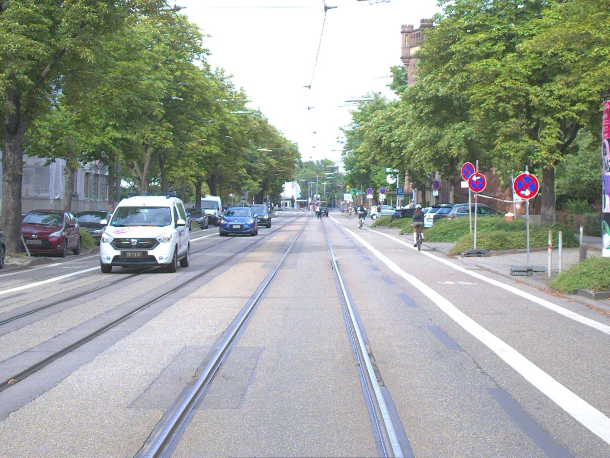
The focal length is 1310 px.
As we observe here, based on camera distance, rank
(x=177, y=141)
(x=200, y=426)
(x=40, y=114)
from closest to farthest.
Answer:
(x=200, y=426) < (x=40, y=114) < (x=177, y=141)

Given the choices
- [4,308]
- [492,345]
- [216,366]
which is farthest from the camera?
[4,308]

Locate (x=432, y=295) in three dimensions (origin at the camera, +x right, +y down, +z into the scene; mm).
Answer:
(2177, 1134, 22330)

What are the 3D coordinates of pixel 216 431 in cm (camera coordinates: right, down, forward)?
(-59, 135, 875)

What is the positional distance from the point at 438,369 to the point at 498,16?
107 feet

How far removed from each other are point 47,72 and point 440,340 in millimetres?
24574

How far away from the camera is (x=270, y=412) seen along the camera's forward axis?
956cm

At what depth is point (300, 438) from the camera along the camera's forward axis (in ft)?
28.0

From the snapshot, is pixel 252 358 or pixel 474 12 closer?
pixel 252 358

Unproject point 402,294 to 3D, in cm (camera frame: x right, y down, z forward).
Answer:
(170, 114, 2275)

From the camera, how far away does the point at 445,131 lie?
69398 millimetres

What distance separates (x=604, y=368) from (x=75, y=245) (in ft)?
101

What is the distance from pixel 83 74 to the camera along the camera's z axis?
1587 inches

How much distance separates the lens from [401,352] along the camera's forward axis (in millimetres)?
13572

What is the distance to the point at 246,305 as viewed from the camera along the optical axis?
19.9 m

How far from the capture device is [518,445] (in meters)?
8.40

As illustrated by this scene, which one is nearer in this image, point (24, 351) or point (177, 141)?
point (24, 351)

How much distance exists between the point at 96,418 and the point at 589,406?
3811mm

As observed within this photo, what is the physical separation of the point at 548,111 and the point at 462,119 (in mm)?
28973

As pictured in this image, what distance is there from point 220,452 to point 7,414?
218cm

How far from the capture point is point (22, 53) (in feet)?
106

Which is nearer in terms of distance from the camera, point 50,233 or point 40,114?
point 40,114

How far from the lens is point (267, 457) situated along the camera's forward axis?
787 cm
